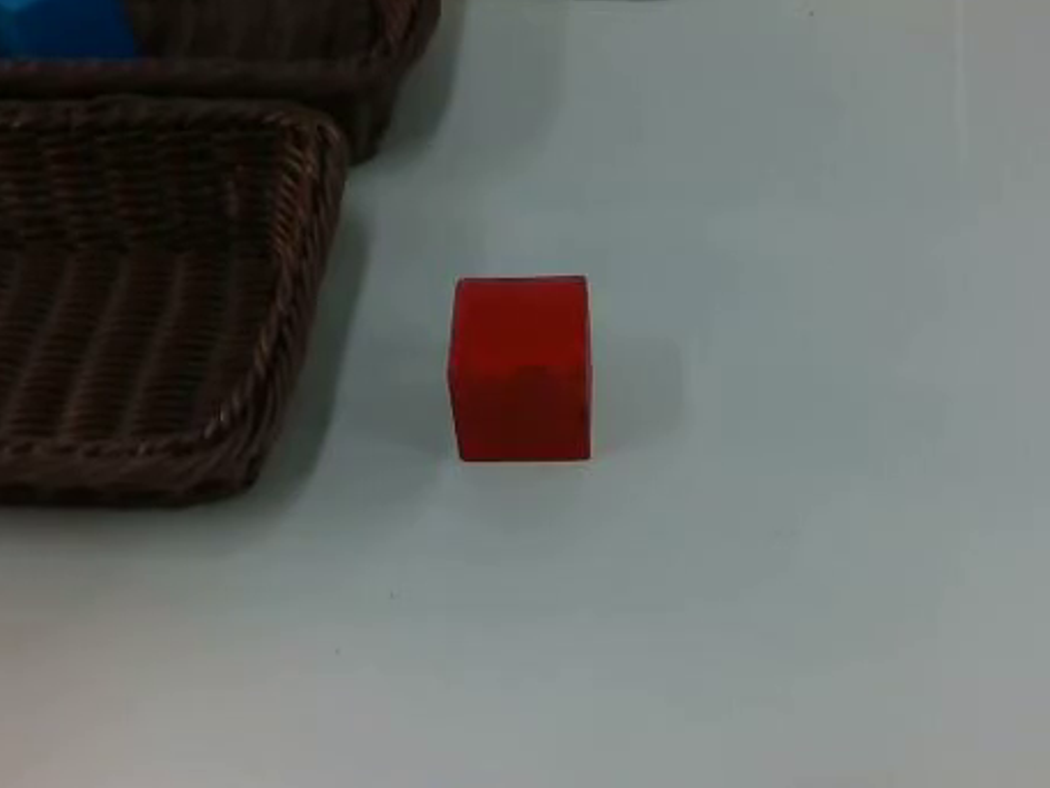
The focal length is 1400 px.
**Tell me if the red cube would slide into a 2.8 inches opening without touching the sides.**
yes

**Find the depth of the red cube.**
Roughly 19.4 inches.

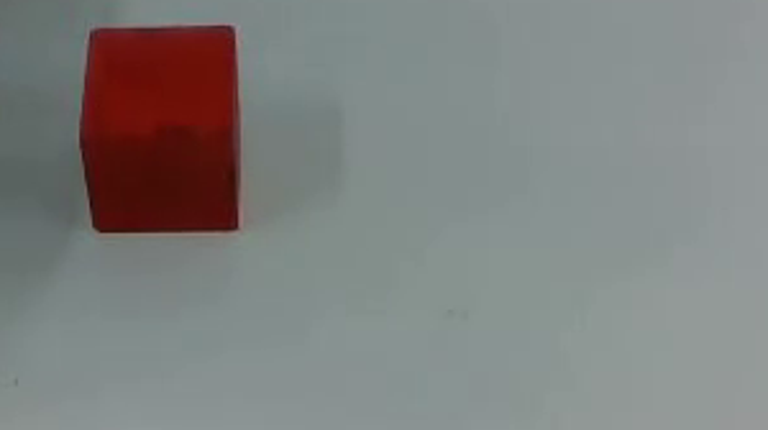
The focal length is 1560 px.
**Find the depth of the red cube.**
Roughly 19.4 inches.

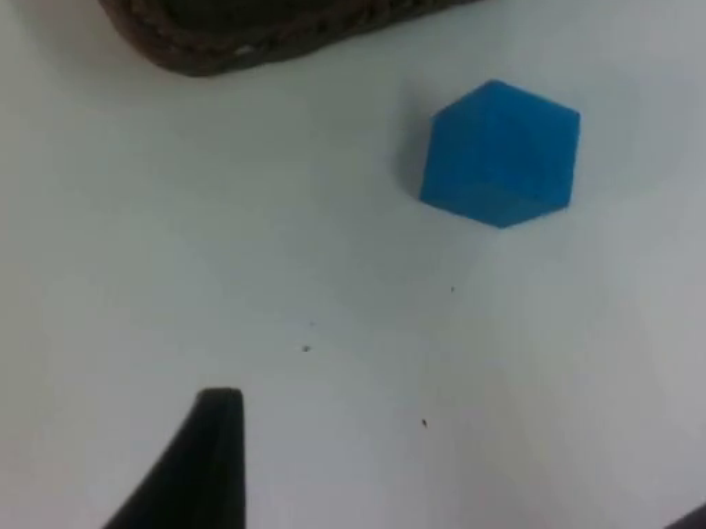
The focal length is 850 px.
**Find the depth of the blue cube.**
Roughly 14.8 inches.

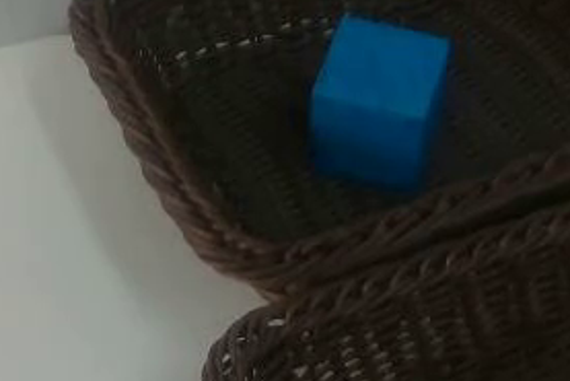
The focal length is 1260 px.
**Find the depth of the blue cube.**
Roughly 20.7 inches.

